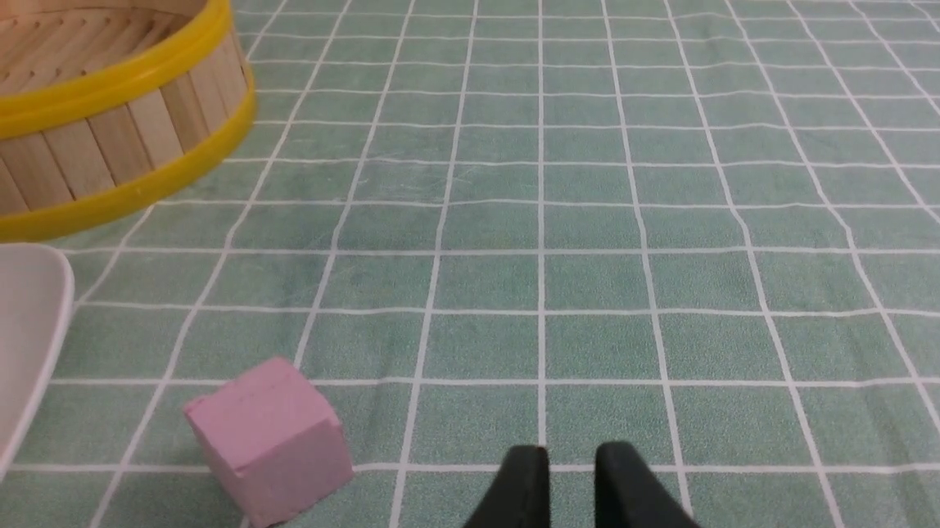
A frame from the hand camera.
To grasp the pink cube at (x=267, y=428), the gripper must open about 3.7 cm.
